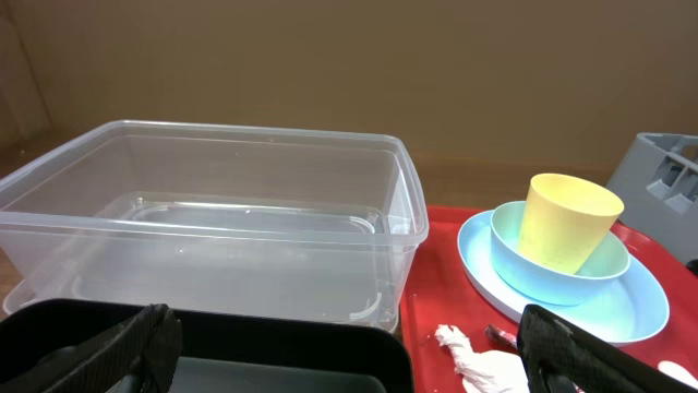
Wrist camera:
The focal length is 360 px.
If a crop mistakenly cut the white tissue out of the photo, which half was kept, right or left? Left.
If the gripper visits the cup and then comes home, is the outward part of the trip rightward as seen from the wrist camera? Yes.
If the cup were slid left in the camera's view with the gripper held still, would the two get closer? Yes.
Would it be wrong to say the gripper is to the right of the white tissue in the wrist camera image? Yes.
